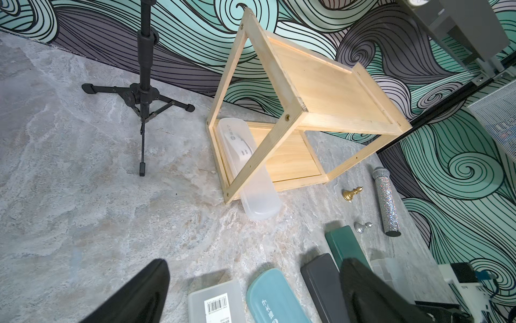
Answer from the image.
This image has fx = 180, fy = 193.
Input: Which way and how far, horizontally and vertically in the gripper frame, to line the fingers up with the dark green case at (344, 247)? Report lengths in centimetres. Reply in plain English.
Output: The sideways and vertical offset from the gripper's axis to the dark green case at (344, 247) is 19.8 centimeters to the right and 24.3 centimeters down.
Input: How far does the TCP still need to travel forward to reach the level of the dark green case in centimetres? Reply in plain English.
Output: Along the tool axis, the dark green case sits beyond the tool tip by 21.5 centimeters.
